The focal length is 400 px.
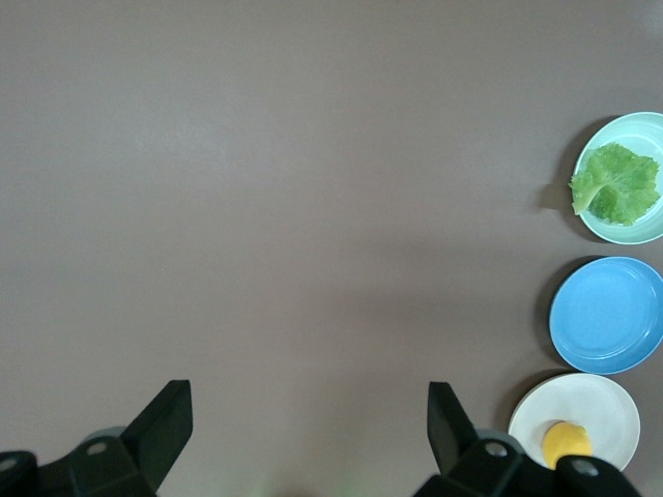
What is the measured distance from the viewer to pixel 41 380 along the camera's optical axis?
65.1 cm

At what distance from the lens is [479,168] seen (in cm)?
61.8

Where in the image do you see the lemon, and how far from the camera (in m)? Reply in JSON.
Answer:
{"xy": [565, 442], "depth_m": 0.656}

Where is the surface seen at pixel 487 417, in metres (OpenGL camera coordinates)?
(0.263, -0.285, -0.688)

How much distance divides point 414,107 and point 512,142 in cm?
16.1

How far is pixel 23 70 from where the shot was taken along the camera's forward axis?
1.882 feet

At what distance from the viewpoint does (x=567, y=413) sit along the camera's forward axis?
685 millimetres

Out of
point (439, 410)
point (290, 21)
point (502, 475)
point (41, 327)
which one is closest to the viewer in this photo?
point (502, 475)

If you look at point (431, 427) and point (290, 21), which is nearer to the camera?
point (431, 427)

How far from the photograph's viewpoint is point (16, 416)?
2.165ft

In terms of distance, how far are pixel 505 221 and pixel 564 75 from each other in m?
0.233

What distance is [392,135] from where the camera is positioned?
605mm

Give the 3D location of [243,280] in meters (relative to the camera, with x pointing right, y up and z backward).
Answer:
(-0.143, -0.043, -0.634)

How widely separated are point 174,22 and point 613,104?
2.186 ft

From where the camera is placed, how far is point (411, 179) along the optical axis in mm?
617

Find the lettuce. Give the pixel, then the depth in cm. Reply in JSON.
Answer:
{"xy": [618, 183], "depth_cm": 60.7}

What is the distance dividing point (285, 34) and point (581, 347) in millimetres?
683

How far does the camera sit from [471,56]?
59.1 cm
